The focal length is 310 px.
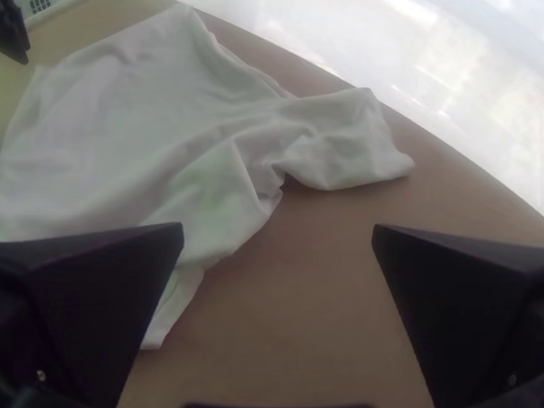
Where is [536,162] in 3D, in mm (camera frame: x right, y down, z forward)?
(626, -65, 527)

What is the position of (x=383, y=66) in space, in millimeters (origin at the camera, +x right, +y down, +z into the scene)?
(270, -323, 654)

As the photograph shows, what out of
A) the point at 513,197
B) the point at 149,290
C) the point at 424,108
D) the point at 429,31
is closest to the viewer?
the point at 149,290

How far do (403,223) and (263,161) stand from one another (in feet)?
0.64

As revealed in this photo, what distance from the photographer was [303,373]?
10.98 inches

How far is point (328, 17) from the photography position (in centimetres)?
64.7

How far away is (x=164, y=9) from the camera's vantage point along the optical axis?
56.6cm

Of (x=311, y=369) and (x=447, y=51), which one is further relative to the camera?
(x=447, y=51)

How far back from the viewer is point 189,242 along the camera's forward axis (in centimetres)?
29.5

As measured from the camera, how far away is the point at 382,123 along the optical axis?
43.8 centimetres

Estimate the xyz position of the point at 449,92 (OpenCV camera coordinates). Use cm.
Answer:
(40.8, -24.0, 58.6)

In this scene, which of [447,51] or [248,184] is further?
[447,51]

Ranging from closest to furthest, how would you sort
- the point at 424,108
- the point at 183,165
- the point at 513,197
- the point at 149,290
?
the point at 149,290
the point at 183,165
the point at 513,197
the point at 424,108

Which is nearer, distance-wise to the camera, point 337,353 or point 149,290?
point 149,290

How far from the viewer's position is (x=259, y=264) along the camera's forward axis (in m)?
0.33

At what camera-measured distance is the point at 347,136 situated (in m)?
0.39

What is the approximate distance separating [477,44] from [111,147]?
694 mm

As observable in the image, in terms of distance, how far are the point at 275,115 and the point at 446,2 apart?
448 millimetres

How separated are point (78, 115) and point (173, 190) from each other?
218mm

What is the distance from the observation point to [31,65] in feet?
1.44

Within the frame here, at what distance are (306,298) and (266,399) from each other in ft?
0.39

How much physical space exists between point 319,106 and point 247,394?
36.7cm

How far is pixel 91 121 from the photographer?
38.8 cm
